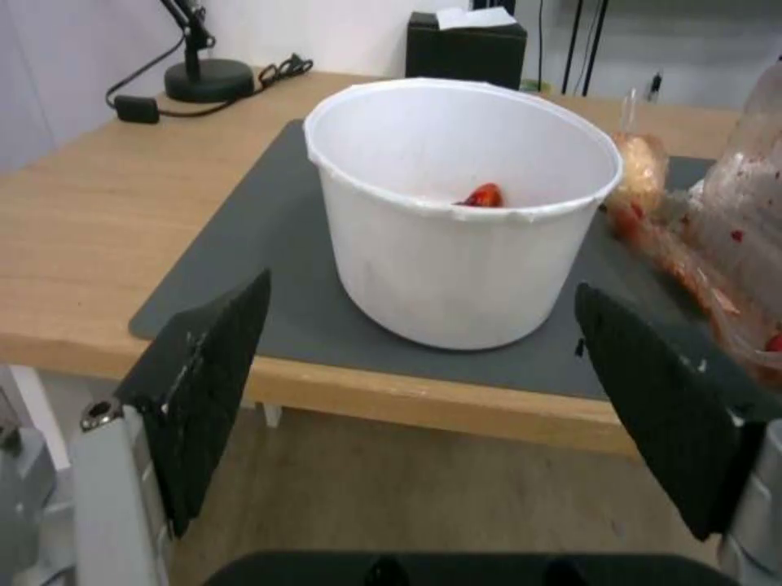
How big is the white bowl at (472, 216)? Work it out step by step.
Physical size ~ 20.1 cm
Edge pixels: (304, 129), (569, 267)
Size in pixels = sqrt((569 - 304)**2 + (267 - 129)**2) = 299 px
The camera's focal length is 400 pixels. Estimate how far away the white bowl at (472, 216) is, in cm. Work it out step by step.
Distance from the camera = focal length * physical size / size in pixels = 400 * 20.1 / 299 = 26.9 cm
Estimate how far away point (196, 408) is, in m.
0.083
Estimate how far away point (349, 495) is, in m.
1.108
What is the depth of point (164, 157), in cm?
50.2
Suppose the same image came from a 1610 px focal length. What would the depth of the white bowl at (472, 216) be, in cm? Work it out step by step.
Distance from the camera = focal length * physical size / size in pixels = 1610 * 20.1 / 299 = 108.2 cm
